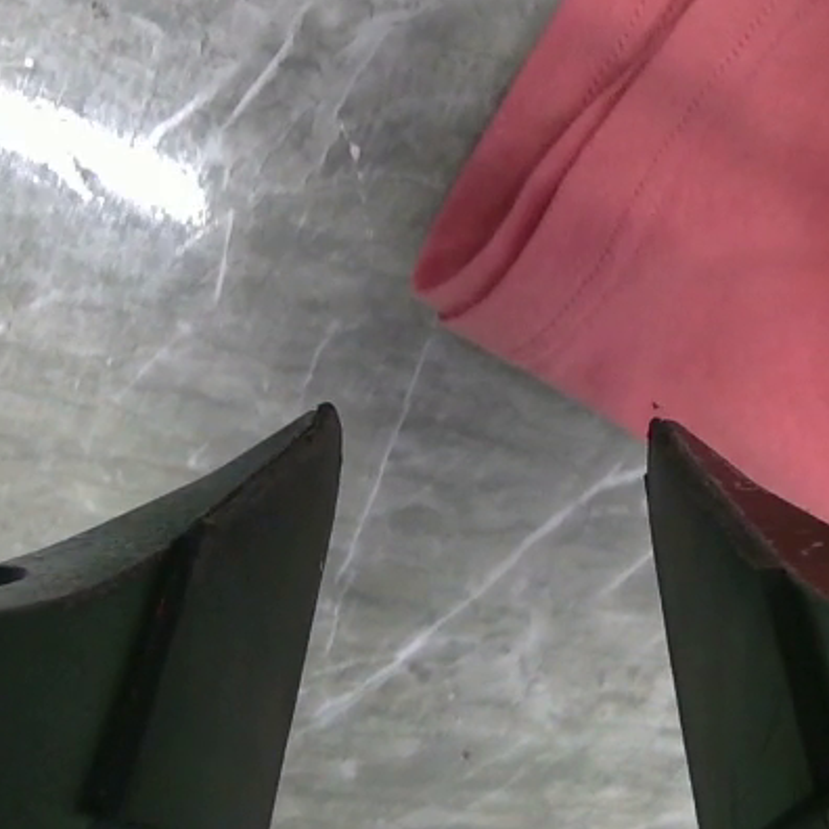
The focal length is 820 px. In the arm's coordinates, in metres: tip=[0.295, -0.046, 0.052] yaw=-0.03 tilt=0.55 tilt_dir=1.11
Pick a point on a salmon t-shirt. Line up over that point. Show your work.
Salmon t-shirt: pixel (827, 189)
Going straight down, the gripper lands at: (454, 344)
Error right in the image ≈ 0.088 m
Error up in the image ≈ 0.034 m
Image right, in the arm's axes = (cos(yaw), sin(yaw)) = (cos(-0.03), sin(-0.03)) = (1.000, -0.030)
Image up, in the arm's axes = (-sin(yaw), cos(yaw)) = (0.030, 1.000)
Move = error right * image right + error up * image up = 0.088 * (1.000, -0.030) + 0.034 * (0.030, 1.000) = (0.089, 0.031) m
New position = tip + move = (0.295, -0.046) + (0.089, 0.031) = (0.384, -0.015) m
Distance to move = sqrt(0.089^2 + 0.031^2) = 0.094 m
Lined up before the move (within 0.02 m)? 0.094 >= 0.02, so no
